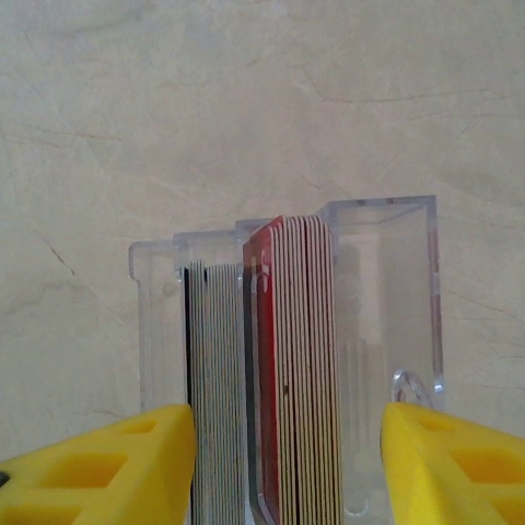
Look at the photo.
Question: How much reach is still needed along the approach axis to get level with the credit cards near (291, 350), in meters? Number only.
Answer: 0.010

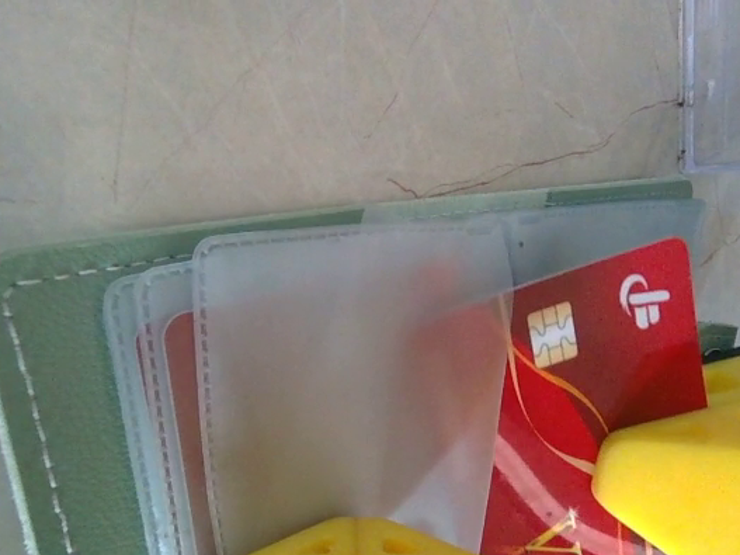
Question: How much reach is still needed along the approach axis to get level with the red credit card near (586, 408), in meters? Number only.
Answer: 0.020

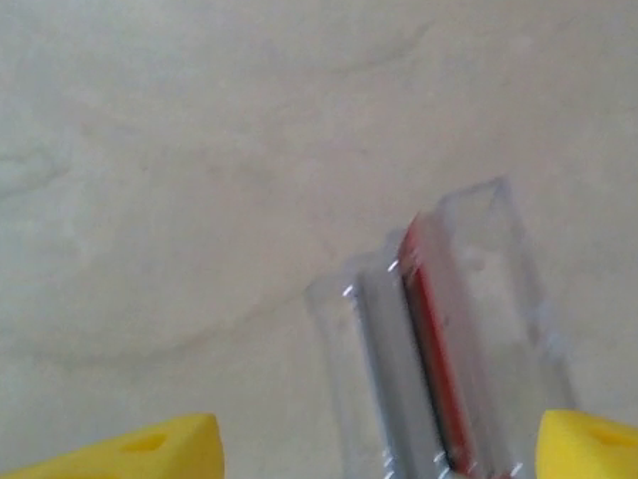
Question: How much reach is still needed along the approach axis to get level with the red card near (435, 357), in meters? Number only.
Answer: 0.142

